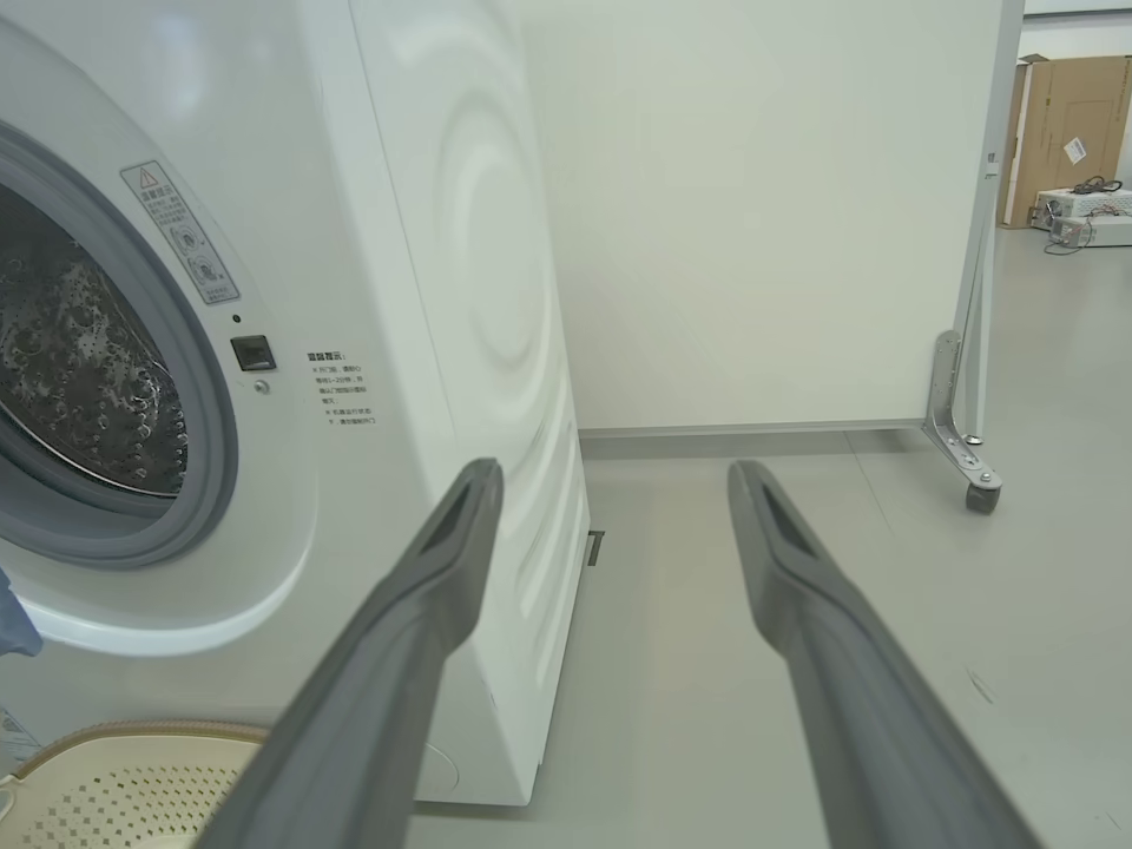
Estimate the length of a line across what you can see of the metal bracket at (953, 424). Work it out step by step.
Physical size ~ 26.0 cm
Endpoints: (935, 357), (977, 509)
Apparent size = sqrt((977 - 935)**2 + (509 - 357)**2) = 158 px
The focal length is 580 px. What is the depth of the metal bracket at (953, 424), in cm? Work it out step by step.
Distance from the camera = focal length * physical size / apparent size = 580 * 26.0 / 158 = 95.4 cm
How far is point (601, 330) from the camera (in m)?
0.998
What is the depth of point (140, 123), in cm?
28.5
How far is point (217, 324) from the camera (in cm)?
34.0
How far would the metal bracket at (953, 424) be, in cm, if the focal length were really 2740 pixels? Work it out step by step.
Distance from the camera = focal length * physical size / apparent size = 2740 * 26.0 / 158 = 450.9 cm
